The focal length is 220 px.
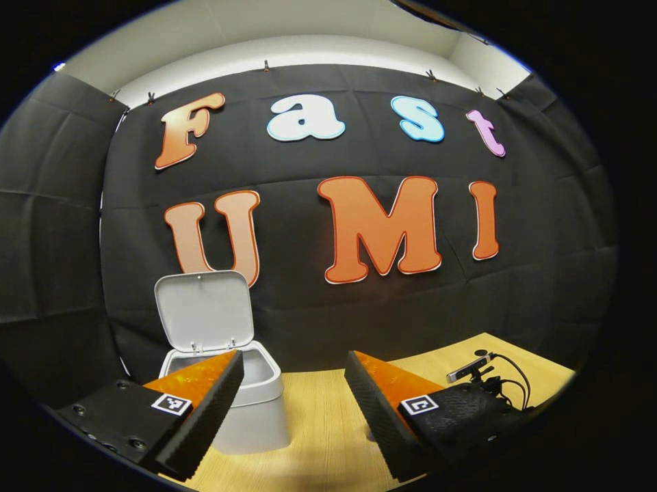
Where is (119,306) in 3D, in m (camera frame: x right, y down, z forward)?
(-0.712, 0.244, 0.472)

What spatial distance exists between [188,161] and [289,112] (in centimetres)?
39.8

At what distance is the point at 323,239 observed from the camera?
60.6 centimetres

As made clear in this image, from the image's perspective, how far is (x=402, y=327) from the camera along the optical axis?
684 millimetres

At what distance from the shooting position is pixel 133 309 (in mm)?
500

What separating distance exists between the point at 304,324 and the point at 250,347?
0.216 metres

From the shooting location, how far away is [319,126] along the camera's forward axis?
0.614 meters

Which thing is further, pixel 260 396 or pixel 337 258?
pixel 337 258

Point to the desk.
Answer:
[325,437]

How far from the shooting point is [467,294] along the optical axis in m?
0.702

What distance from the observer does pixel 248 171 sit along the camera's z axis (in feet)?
1.944

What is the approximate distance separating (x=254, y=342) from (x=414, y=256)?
1.726ft

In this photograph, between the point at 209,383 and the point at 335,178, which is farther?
the point at 335,178

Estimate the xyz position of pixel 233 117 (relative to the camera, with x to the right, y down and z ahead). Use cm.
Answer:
(-31.2, -52.7, 60.2)

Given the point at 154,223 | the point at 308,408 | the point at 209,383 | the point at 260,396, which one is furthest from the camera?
the point at 154,223

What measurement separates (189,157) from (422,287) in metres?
0.926

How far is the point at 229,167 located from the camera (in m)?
0.591

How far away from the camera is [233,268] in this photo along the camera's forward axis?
588 millimetres
